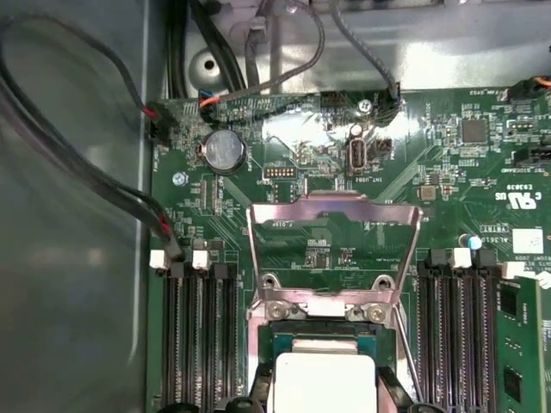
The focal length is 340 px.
pixel (x=292, y=72) distance from lens: 15.6 cm
distance camera to pixel (x=408, y=401): 12.1 cm
measured depth of pixel (x=450, y=114): 16.7 cm
measured distance pixel (x=327, y=142) to pixel (x=457, y=42): 9.2 cm
depth of pixel (x=286, y=227): 17.0 cm
